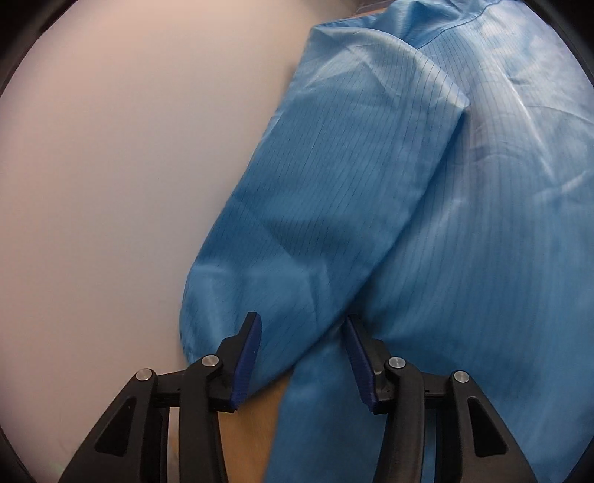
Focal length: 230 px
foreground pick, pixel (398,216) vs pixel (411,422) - pixel (411,422)
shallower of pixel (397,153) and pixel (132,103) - pixel (397,153)
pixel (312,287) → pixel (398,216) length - 0.06 metres
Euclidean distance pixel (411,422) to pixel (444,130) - 0.13 metres
